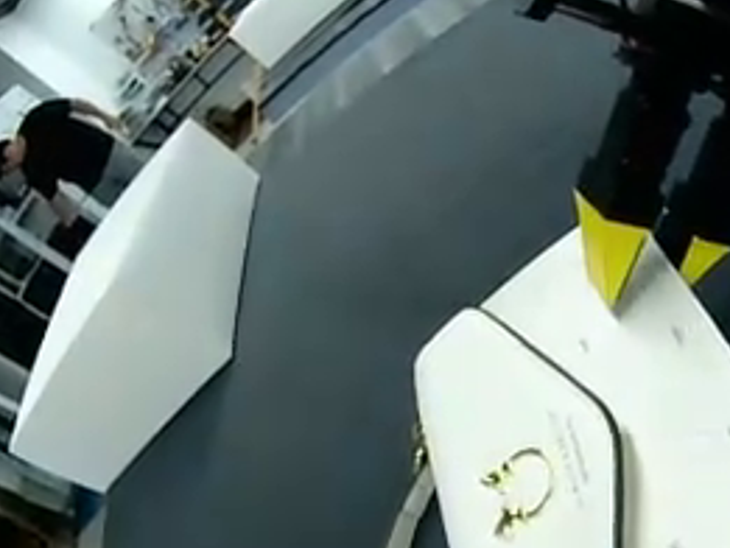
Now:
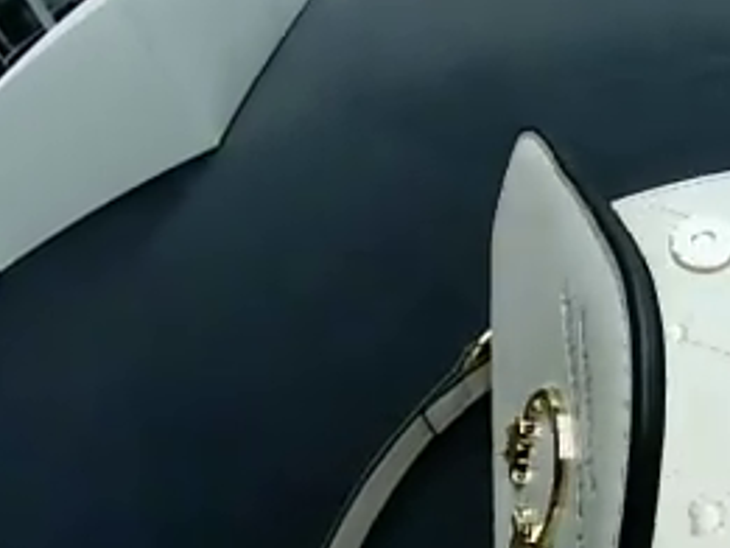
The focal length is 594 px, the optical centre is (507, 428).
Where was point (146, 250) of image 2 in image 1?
[214, 448]
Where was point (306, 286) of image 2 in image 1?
[324, 446]
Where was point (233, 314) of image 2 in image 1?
[286, 479]
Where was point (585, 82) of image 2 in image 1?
[459, 219]
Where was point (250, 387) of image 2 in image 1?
[310, 523]
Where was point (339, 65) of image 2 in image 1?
[298, 257]
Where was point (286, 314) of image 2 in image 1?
[318, 469]
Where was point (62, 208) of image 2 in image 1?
[138, 431]
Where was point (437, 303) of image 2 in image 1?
[400, 433]
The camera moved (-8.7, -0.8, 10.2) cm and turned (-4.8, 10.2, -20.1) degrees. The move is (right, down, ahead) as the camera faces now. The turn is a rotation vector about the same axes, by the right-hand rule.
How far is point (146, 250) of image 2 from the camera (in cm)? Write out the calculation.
Match in image 1: (214, 448)
Lens distortion: too large to triangulate
Estimated depth ~ 31.6 cm
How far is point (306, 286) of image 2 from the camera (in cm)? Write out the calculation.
Match in image 1: (324, 446)
Lens distortion: too large to triangulate
Estimated depth ~ 25.2 cm
